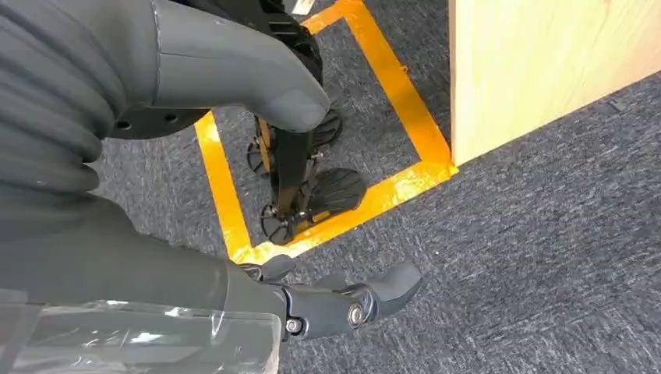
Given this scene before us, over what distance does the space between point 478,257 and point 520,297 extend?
0.295 ft

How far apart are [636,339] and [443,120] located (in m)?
0.483

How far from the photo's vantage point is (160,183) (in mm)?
926

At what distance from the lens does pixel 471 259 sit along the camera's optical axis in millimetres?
611

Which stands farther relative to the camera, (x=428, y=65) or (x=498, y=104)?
(x=428, y=65)

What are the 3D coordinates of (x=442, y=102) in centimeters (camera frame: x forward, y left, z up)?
(73.0, -24.1, 18.9)

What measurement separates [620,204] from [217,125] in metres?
0.901

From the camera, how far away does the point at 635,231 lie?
54.3 centimetres

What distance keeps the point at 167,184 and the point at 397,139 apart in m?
0.623

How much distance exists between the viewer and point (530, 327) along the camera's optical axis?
55.1 centimetres

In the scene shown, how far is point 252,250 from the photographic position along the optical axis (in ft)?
2.550

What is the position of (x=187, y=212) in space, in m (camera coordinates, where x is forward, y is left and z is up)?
(0.868, 0.370, -0.059)

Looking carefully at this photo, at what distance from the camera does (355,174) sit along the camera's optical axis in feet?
2.364

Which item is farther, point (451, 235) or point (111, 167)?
point (111, 167)

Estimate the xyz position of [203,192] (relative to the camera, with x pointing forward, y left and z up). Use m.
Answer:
(0.871, 0.329, -0.009)

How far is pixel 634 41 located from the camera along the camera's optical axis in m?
0.486

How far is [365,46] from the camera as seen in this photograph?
0.842 meters

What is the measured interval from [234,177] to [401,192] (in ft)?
1.391

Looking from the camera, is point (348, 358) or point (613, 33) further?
point (348, 358)

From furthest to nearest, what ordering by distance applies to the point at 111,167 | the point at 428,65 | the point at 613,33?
the point at 111,167 → the point at 428,65 → the point at 613,33

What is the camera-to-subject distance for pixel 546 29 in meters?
0.391

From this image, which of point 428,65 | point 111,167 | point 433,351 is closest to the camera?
point 433,351

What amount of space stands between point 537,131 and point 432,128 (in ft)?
0.642
